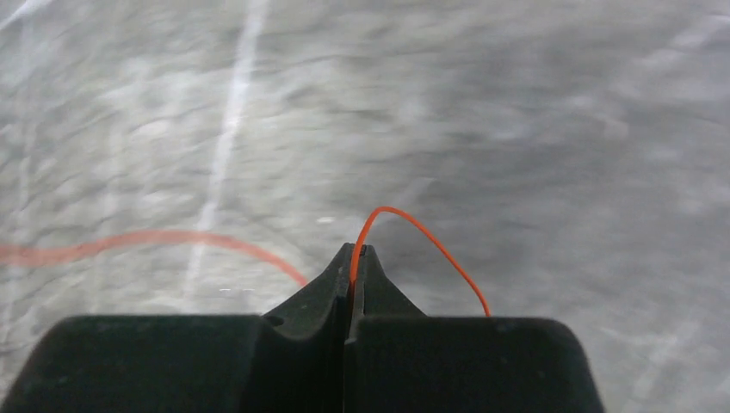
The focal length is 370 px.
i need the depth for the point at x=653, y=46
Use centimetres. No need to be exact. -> The point at x=653, y=46 sits about 15 centimetres away.
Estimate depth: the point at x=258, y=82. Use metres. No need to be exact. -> Somewhere near 0.15 metres.
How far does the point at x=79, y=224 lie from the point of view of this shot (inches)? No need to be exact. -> 6 inches, roughly.
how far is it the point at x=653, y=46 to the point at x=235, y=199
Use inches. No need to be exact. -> 7 inches
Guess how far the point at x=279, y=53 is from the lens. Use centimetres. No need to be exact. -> Around 15 centimetres.
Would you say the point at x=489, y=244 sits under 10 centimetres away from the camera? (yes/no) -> no
